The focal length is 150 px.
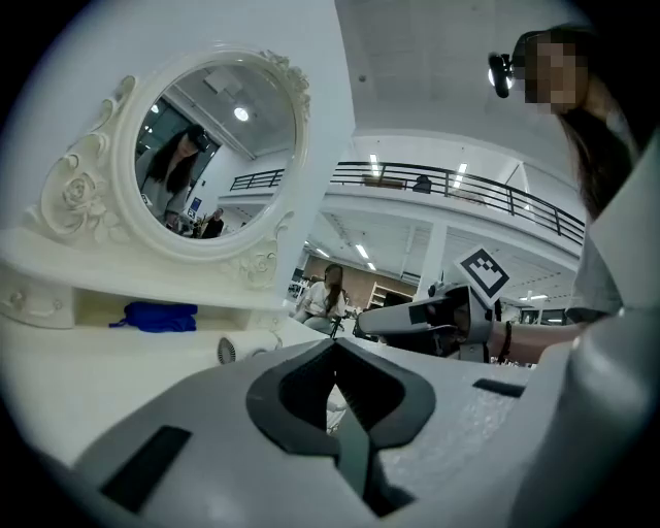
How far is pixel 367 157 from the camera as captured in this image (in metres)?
4.551

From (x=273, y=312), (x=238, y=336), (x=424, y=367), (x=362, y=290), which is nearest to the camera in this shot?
(x=424, y=367)

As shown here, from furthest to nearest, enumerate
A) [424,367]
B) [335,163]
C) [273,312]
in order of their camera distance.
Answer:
[335,163]
[273,312]
[424,367]

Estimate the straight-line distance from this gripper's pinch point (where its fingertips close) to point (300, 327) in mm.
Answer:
551

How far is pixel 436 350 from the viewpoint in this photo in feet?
0.516

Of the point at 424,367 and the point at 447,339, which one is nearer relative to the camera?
the point at 424,367

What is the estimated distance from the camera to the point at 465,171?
3260 millimetres

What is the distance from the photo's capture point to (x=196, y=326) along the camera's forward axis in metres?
0.287

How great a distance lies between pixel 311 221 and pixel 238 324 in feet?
1.815

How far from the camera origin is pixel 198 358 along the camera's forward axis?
20.5 cm

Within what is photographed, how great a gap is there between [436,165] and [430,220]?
294.9cm

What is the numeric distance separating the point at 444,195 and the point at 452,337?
10.622 ft

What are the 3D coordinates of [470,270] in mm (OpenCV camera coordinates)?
(154, 9, 139)

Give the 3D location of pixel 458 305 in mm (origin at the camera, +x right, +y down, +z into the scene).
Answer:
(138, 47, 140)

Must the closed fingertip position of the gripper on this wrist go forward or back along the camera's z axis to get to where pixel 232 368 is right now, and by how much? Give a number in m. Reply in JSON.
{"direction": "back", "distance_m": 0.049}

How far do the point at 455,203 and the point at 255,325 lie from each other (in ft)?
9.785

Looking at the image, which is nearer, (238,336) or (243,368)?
(243,368)

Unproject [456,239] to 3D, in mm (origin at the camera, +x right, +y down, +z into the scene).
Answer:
(2306, -428, 2424)

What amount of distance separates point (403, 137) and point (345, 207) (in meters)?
3.126

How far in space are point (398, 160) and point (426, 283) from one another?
162.84 inches

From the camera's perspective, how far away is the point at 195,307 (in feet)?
1.002

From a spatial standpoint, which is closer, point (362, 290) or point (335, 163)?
point (335, 163)

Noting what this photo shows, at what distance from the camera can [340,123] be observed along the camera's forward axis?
0.692 meters

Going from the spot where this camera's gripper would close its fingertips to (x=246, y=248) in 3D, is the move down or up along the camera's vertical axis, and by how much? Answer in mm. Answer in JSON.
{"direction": "up", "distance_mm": 98}

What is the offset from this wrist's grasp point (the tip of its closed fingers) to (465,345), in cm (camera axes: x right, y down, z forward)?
(14.1, 3.9, 2.0)

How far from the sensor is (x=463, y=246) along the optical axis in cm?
255.3

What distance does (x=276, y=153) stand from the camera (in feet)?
14.045
